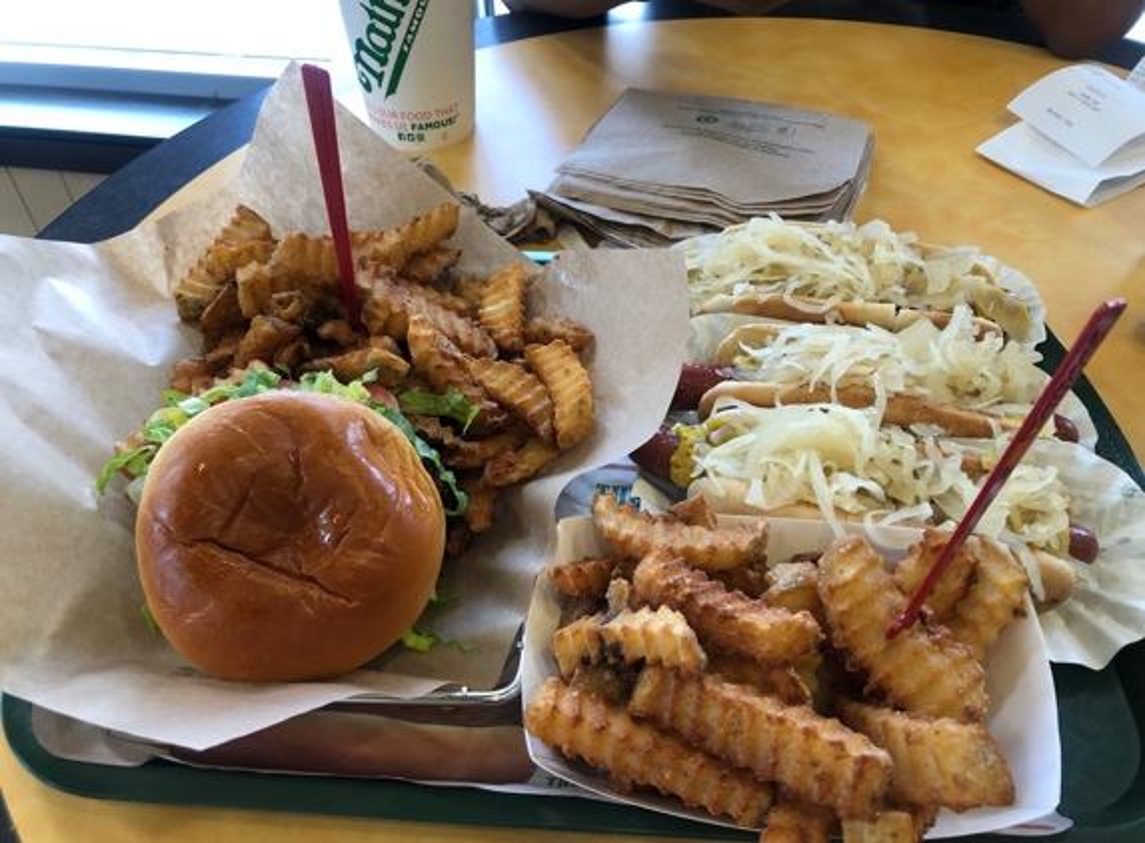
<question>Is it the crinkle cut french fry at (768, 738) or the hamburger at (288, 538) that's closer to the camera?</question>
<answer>The crinkle cut french fry</answer>
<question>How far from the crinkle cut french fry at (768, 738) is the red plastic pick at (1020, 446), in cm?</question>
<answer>10.0 centimetres</answer>
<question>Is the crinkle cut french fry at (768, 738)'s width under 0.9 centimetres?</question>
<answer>No</answer>
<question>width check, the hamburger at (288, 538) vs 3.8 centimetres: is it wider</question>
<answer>Yes</answer>
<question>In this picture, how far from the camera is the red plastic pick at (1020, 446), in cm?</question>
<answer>28.9 centimetres</answer>
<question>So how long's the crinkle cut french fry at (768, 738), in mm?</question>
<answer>71 millimetres</answer>
